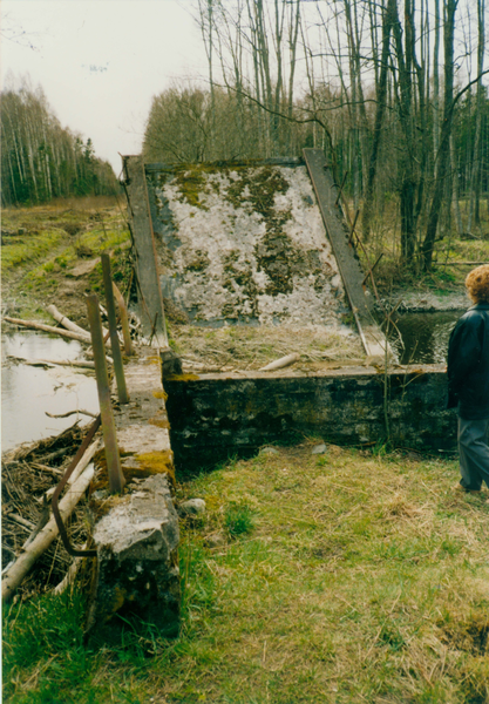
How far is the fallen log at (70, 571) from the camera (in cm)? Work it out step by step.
Edge pixels: (85, 543), (52, 594)
True span ≈ 36.1 cm
Apparent span = √((85 - 52)² + (594 - 543)²) = 61 px
Focal length ≈ 520 px
Distance from the camera = focal length × true span / apparent span = 520 × 36.1 / 61 = 307.7 cm
